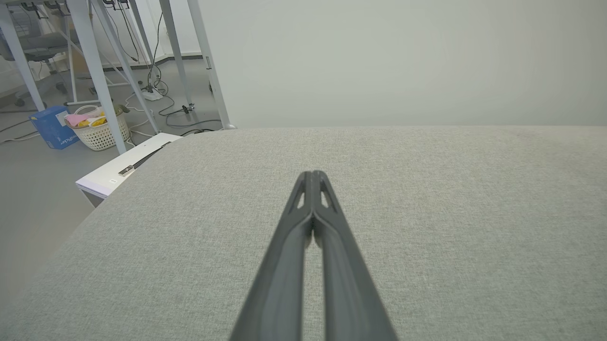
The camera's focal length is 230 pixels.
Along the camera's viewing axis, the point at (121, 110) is one hundred twenty-three centimetres out.
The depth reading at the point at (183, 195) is thirty-two centimetres.
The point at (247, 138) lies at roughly forty-five centimetres from the camera.
